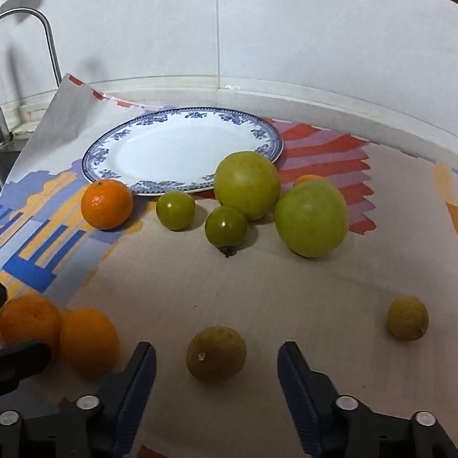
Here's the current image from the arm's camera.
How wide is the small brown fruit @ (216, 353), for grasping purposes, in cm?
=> 2.7cm
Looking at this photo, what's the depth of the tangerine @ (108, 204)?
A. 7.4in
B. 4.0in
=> A
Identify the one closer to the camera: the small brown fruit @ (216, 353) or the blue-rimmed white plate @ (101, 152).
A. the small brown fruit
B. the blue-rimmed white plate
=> A
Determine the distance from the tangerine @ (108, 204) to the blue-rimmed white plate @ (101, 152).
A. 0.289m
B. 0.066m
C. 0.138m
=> C
